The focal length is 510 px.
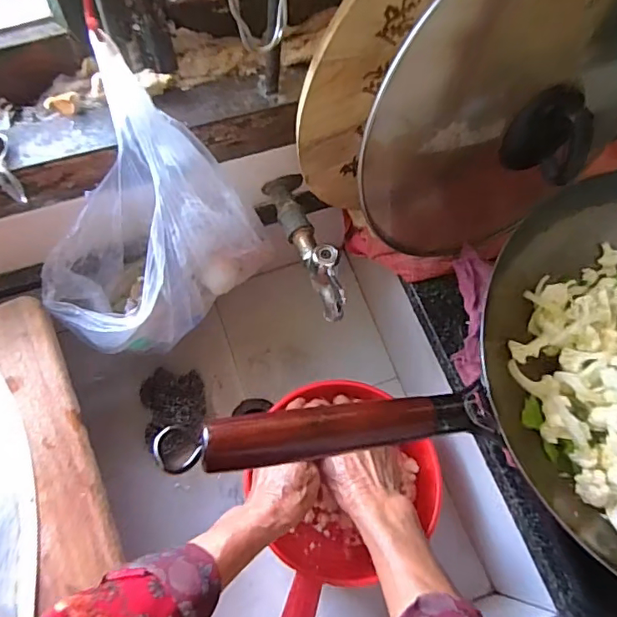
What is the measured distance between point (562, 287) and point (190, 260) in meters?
0.34

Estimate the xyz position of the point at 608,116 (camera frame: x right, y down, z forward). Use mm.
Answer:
(292, -190, 527)

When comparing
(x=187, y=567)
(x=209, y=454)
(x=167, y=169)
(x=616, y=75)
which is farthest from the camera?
(x=616, y=75)

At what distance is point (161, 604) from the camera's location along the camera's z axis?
1.086ft

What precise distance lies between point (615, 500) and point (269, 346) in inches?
16.38

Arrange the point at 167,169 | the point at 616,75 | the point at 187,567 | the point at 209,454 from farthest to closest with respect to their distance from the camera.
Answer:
the point at 616,75, the point at 167,169, the point at 187,567, the point at 209,454

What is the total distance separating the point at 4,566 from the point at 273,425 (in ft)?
0.88

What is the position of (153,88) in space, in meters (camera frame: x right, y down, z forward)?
(-0.135, -0.189, 0.430)

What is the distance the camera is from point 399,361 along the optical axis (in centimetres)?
70.3

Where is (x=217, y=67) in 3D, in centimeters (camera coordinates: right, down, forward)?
(-8.5, -22.0, 46.0)

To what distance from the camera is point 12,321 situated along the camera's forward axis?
46.5 centimetres

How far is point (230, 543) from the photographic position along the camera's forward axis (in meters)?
0.40

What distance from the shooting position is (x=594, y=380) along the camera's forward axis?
0.44m

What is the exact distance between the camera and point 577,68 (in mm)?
511

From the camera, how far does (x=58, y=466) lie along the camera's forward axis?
1.399 feet

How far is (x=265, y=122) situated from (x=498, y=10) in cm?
20.4

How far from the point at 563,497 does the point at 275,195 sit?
0.38 m

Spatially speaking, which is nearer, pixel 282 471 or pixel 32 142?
pixel 32 142

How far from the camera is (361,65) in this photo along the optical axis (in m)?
0.38

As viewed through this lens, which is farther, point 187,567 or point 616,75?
point 616,75

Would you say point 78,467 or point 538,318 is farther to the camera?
point 538,318

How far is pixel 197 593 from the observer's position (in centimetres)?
35.2

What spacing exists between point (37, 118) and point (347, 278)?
1.441ft
